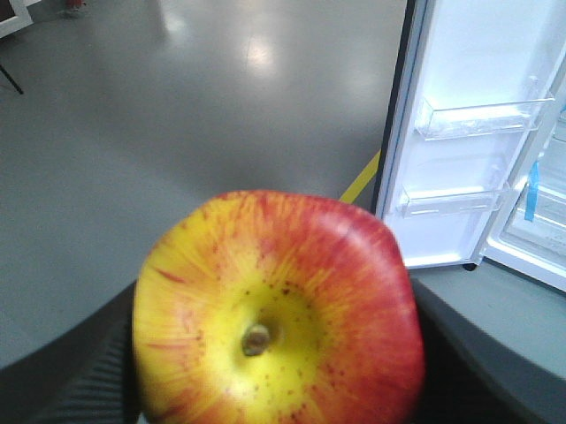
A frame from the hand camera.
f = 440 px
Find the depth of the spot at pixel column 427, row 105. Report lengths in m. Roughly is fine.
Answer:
The depth is 1.0 meters.
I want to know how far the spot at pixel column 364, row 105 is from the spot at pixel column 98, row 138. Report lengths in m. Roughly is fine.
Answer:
The distance is about 1.3 meters.
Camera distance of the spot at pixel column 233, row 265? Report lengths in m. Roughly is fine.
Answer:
It's about 0.1 meters away.
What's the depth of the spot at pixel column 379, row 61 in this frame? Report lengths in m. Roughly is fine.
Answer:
Looks like 2.5 meters.
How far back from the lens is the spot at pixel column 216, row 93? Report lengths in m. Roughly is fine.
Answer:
The depth is 2.4 meters.
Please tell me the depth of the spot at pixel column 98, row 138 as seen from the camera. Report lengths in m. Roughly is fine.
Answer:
2.1 meters.
